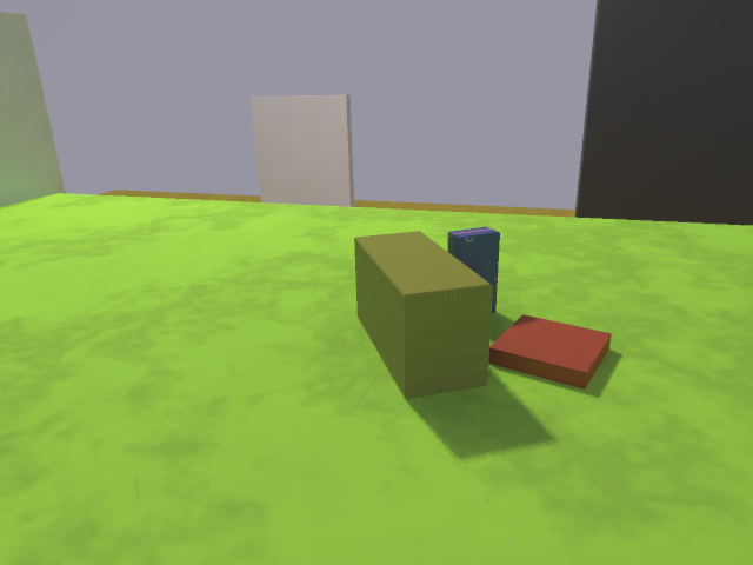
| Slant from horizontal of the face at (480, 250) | 90° |
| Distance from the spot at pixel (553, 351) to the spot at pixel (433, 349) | 7 centimetres |
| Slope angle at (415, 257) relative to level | 0° |
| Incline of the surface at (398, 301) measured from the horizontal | 90° |
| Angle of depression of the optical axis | 20° |
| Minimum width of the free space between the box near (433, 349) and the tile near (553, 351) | 1 centimetre |
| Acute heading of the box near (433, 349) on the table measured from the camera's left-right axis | 75° |
